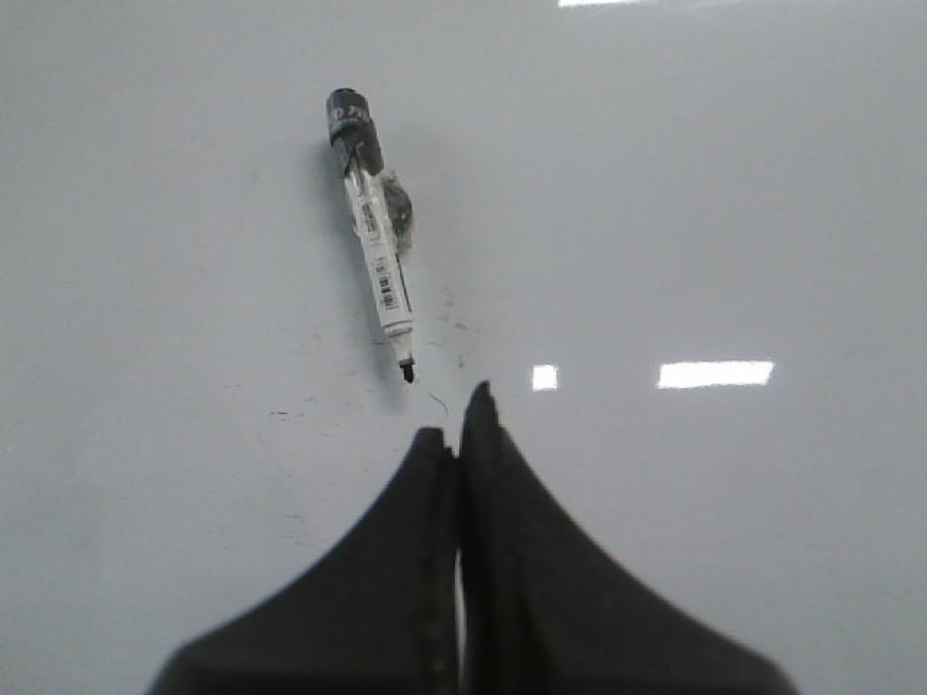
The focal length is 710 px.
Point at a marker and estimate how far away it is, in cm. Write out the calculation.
Location: (381, 206)
Endpoints: (347, 88), (412, 324)
Apparent size = √((412 − 347)² + (324 − 88)²) = 245 px
True size ≈ 11.4 cm
Depth = focal length × true size / apparent size = 710 × 11.4 / 245 = 33.0 cm
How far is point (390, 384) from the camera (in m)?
0.336
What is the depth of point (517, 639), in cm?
6.9
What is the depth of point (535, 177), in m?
0.349
